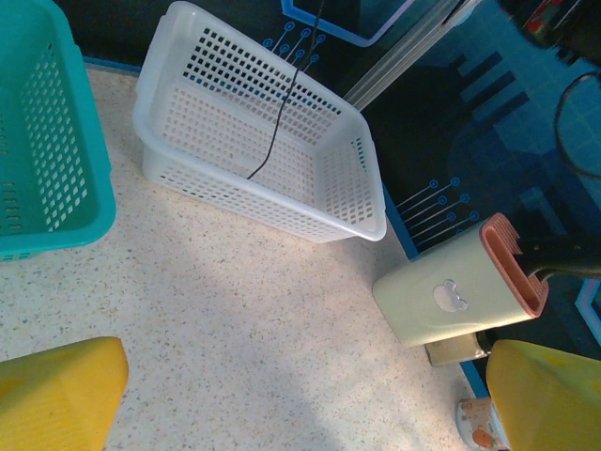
Q: The gripper must shift which way to line up with the teal basket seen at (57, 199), left or right?
A: Left
Q: I need the approach-axis distance from the fingertips to the teal basket. Roughly is fine. Don't use digits.
A: Nine inches
